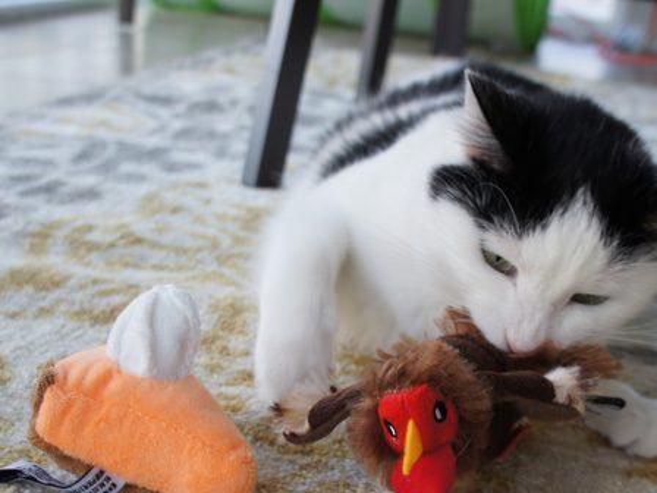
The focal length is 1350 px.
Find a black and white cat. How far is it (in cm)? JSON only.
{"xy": [475, 232], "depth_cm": 64.4}
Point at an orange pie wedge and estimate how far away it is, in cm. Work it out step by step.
Pixel: (142, 435)
Edge pixels: (37, 385), (254, 484)
Size in the image = √((254 - 37)² + (484 - 385)²) = 239 px
Physical size ≈ 9.6 cm
Depth = focal length × physical size / size in the image = 1350 × 9.6 / 239 = 54.2 cm
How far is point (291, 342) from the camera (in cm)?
62.9
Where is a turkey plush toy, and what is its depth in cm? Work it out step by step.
Pixel: (455, 405)
Edge pixels: (291, 440), (616, 364)
Size in the image = √((616 - 291)² + (440 - 364)²) = 334 px
Physical size ≈ 14.0 cm
Depth = focal length × physical size / size in the image = 1350 × 14.0 / 334 = 56.6 cm
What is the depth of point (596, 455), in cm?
66.2
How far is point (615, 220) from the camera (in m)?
0.649
